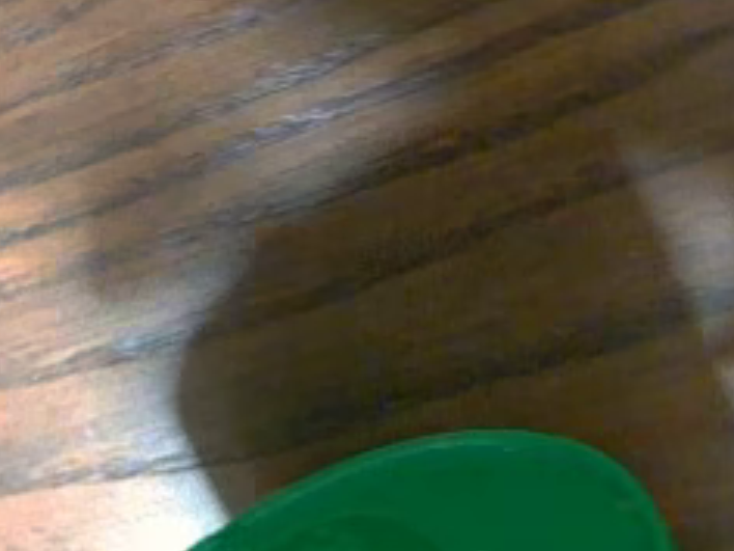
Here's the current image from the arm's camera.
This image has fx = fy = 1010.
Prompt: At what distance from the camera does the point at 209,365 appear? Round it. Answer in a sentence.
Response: The depth of the point at 209,365 is 12 centimeters.

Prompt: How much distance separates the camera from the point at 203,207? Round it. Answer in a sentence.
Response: The estimated depth of the point at 203,207 from the camera is 12 centimeters.

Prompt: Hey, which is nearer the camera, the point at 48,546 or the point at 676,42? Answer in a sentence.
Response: For the point at 48,546 versus the point at 676,42, closer to the camera is the point at 676,42.

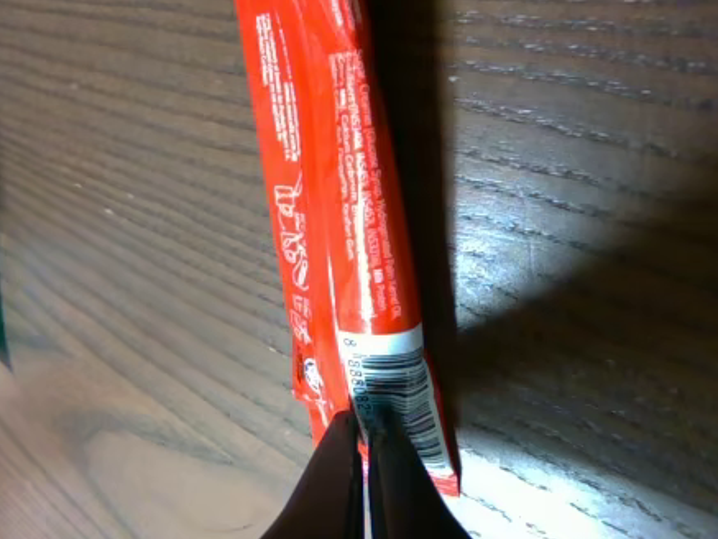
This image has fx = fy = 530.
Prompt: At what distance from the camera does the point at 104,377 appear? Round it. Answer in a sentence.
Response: The depth of the point at 104,377 is 16 centimeters.

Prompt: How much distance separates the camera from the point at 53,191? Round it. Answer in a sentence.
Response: The estimated depth of the point at 53,191 from the camera is 15 centimeters.

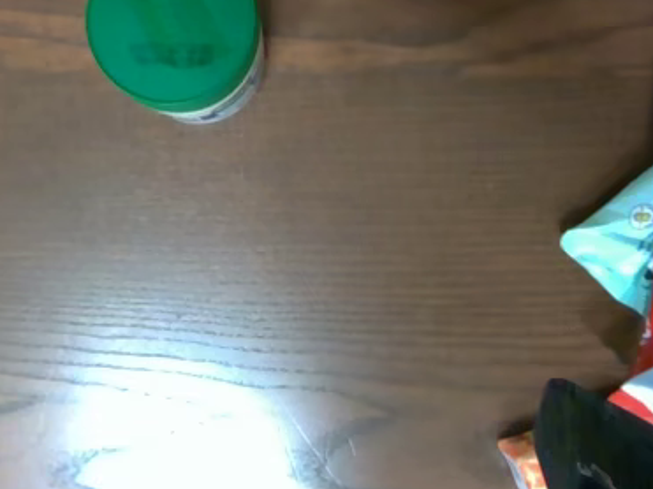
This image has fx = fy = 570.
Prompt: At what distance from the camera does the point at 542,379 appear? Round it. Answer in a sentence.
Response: The depth of the point at 542,379 is 32 centimeters.

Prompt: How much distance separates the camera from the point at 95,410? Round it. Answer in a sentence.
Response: The estimated depth of the point at 95,410 from the camera is 31 centimeters.

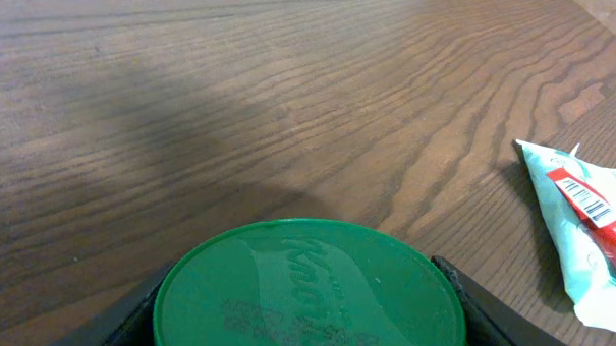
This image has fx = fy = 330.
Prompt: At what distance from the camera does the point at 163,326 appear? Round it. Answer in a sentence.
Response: The depth of the point at 163,326 is 6 centimeters.

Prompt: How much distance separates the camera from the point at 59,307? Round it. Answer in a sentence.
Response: The estimated depth of the point at 59,307 from the camera is 12 centimeters.

